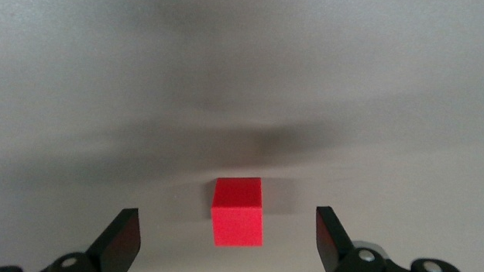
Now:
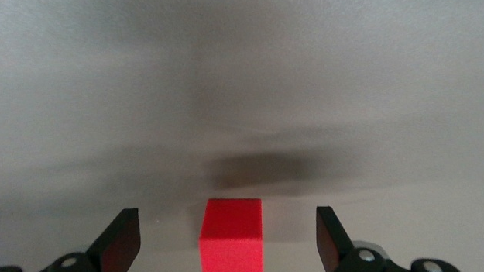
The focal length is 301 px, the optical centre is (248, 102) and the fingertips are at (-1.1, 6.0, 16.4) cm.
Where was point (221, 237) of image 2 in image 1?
[229, 205]
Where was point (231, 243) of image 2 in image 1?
[236, 210]
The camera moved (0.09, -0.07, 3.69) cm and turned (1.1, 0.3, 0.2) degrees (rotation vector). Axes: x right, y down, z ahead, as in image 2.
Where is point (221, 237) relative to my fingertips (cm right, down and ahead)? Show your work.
Match in image 1: (229, 205)
Lens distortion: small
Corrected for the turn = (229, 205) rotated by (-1.1, -0.3, -0.2) degrees = (228, 212)
Shift in y = 212 - 237 = -25 px
Pixels from centre = 212 - 102 = 110 px
Depth = (focal length · move down - pixels from centre · move ahead) / shift = (301 · (-0.07) - 110 · 3.69) / (-25) = (-21.07 - 405.9) / (-25) = -426.97 / (-25) = 17.1 cm
Right of the camera = (x - centre x) · depth / focal length = (221 - 248) · 17.1 / 301 = -1.5 cm
Down from the camera = (y - centre y) · depth / focal length = (237 - 102) · 17.1 / 301 = 7.7 cm
Offset = (right, down, depth) - fingertips = (-1.5, 7.7, 17.1) - (-1.1, 6.0, 16.4) = (-0.4, 1.7, 0.7) cm
Would closing now pinch that exact spot? no
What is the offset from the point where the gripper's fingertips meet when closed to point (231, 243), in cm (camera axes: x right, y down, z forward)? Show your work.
Match in image 1: (236, 210)
Lens distortion: small
Corrected for the turn = (236, 210) rotated by (-1.1, -0.3, -0.2) degrees = (235, 217)
Shift in y = 217 - 243 = -26 px
Pixels from centre = 217 - 102 = 115 px
Depth = (focal length · move down - pixels from centre · move ahead) / shift = (301 · (-0.07) - 115 · 3.69) / (-26) = (-21.07 - 424.35) / (-26) = -445.42 / (-26) = 17.1 cm
Right of the camera = (x - centre x) · depth / focal length = (231 - 248) · 17.1 / 301 = -1.0 cm
Down from the camera = (y - centre y) · depth / focal length = (243 - 102) · 17.1 / 301 = 8.0 cm
Offset = (right, down, depth) - fingertips = (-1.0, 8.0, 17.1) - (-1.1, 6.0, 16.4) = (0.1, 2.0, 0.7) cm
Would closing now pinch that exact spot? no
